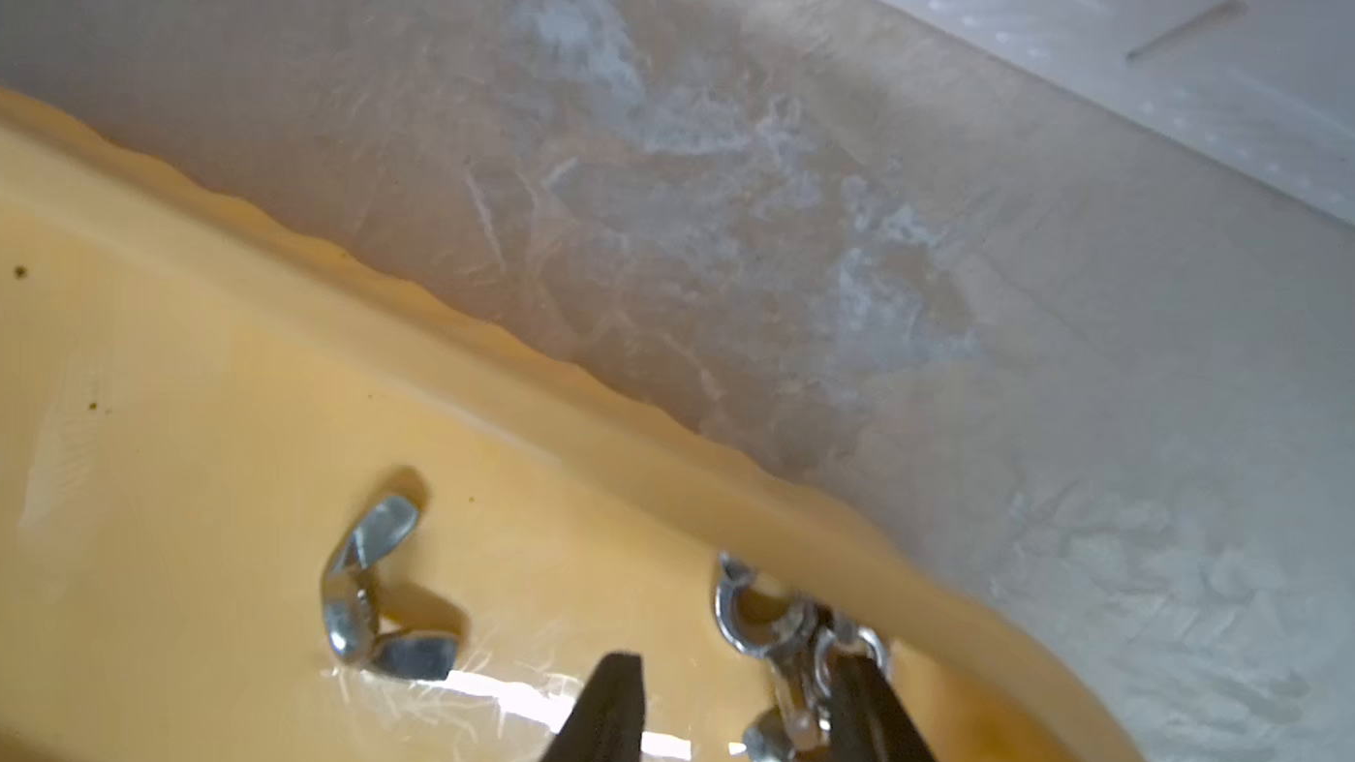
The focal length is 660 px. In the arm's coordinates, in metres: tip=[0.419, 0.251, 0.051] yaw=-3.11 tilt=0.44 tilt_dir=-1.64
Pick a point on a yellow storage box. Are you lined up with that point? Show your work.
Yellow storage box: at (69, 396)
Going straight down, the gripper lands at: (733, 615)
Error right in the image ≈ -0.124 m
Error up in the image ≈ 0.038 m
Image right, in the arm's axes = (cos(yaw), sin(yaw)) = (cos(-3.11), sin(-3.11)) = (-1.000, -0.032)
Image up, in the arm's axes = (-sin(yaw), cos(yaw)) = (0.032, -1.000)
Move = error right × image right + error up × image up = -0.124 × (-1.000, -0.032) + 0.038 × (0.032, -1.000) = (0.125, -0.034) m
New position = tip + move = (0.419, 0.251) + (0.125, -0.034) = (0.544, 0.217) m
Distance to move = √(0.125² + (-0.034)²) = 0.130 m
Lined up (within 0.02 m)? 0.130 ≥ 0.02, so no
